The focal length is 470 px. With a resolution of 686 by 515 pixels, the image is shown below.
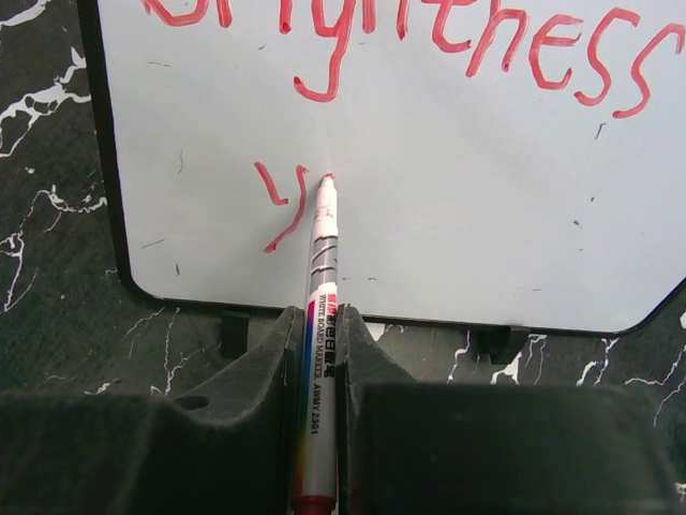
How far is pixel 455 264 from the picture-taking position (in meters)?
0.230

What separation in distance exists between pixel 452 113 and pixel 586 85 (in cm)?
5.0

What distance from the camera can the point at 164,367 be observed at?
24.8cm

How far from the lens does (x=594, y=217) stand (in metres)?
0.215

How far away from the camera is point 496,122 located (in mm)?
178

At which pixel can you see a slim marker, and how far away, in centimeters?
(322, 268), 15.2 centimeters

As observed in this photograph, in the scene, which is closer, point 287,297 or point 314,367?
point 314,367

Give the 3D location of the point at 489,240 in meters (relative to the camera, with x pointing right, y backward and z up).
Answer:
(0.069, -0.220, 0.008)

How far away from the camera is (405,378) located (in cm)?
8.7

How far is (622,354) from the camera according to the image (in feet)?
1.048

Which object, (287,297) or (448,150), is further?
(287,297)

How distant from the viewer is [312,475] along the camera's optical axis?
0.346ft

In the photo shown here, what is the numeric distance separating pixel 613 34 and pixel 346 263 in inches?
5.41

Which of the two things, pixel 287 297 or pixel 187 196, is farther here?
pixel 287 297

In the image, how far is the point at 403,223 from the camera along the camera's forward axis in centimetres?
20.9

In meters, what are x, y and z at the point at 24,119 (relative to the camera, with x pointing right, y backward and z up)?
(-0.173, -0.251, 0.075)

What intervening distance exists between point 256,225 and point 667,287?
0.226 m
